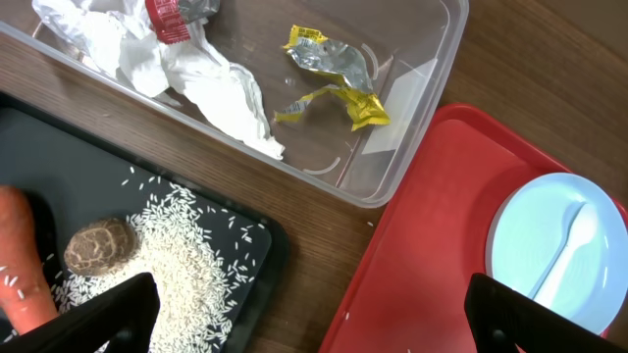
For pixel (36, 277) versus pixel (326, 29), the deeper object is pixel (326, 29).
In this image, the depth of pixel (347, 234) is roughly 31.0 cm.
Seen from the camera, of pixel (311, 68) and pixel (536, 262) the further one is pixel (536, 262).
